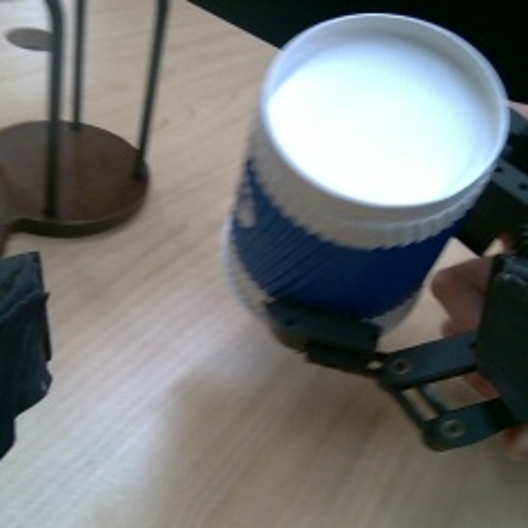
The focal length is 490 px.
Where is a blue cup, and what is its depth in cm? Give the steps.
Location: (382, 123)
Edge pixels: (251, 143), (473, 201)
Size in pixels = sqrt((473 - 251)^2 + (201 - 143)^2) = 229 px
Actual size ≈ 5.9 cm
Distance from the camera = focal length * actual size / size in pixels = 490 * 5.9 / 229 = 12.6 cm
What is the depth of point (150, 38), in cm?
50.1
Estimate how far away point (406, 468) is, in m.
0.22
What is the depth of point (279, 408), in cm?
22.7
